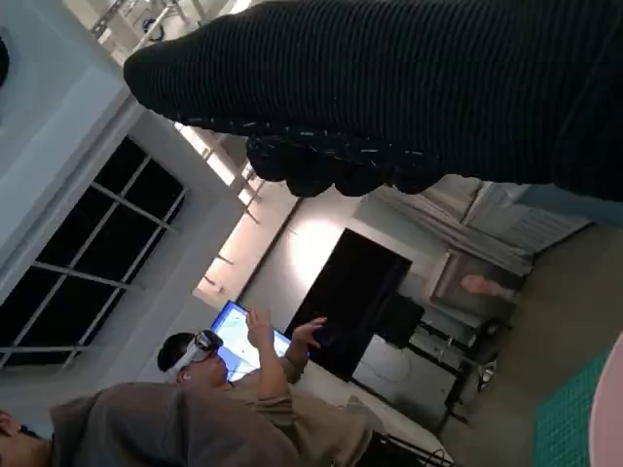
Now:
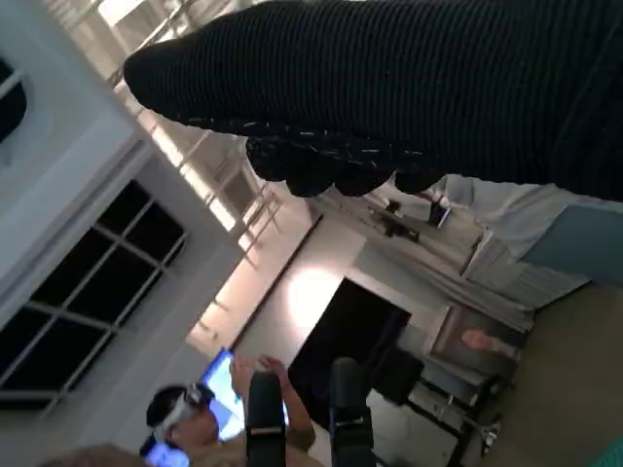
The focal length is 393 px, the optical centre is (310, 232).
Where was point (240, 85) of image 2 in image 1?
on the gripper
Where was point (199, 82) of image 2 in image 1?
on the gripper
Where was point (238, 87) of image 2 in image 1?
on the gripper
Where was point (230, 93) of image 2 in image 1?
on the gripper
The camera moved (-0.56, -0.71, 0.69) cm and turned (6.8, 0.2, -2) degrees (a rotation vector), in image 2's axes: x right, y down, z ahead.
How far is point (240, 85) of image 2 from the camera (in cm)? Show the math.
Same point in image 1: it moves with the camera, so can't triangulate
Depth by eye ≈ 7.5 cm
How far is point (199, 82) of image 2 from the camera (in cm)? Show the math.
Same point in image 1: it moves with the camera, so can't triangulate
Depth by eye ≈ 7.9 cm
